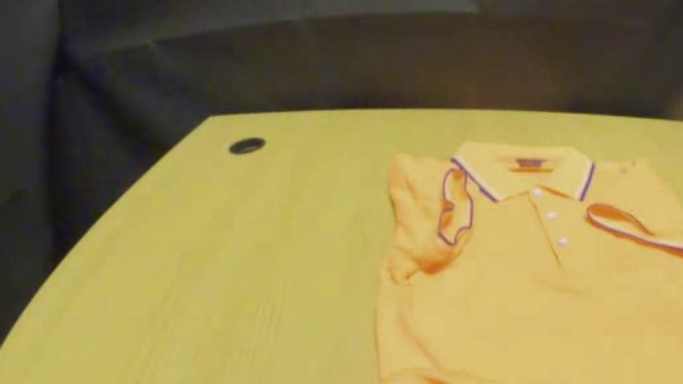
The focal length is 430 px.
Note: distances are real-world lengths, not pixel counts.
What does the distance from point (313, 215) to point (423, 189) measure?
122 mm

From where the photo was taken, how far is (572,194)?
414mm

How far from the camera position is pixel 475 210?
1.365ft

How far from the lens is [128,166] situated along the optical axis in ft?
3.101

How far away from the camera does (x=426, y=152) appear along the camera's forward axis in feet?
1.844

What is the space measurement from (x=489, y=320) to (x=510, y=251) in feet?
0.312

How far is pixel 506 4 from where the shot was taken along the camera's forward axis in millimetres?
575

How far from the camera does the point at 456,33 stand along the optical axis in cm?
62.5

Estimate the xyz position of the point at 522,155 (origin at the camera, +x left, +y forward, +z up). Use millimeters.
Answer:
(-230, 504, 56)

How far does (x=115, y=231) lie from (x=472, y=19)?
0.617m

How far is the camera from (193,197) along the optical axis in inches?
20.43

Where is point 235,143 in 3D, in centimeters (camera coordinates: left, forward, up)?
(17.4, 66.2, 8.8)

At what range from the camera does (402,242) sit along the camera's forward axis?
0.379m

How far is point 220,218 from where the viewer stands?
0.465m

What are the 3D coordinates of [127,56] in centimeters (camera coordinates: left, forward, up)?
(48.4, 78.5, 32.2)

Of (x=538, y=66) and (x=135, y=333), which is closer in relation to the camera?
(x=135, y=333)

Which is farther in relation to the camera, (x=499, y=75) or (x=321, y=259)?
(x=499, y=75)

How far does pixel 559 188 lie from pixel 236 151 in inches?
18.11

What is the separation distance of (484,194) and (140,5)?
0.787 metres

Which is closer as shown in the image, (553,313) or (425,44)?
(553,313)

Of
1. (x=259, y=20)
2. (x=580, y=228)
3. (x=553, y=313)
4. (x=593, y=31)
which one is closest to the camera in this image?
(x=553, y=313)

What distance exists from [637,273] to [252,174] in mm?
470

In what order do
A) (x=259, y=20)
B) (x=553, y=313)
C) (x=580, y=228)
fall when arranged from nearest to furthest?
1. (x=553, y=313)
2. (x=580, y=228)
3. (x=259, y=20)
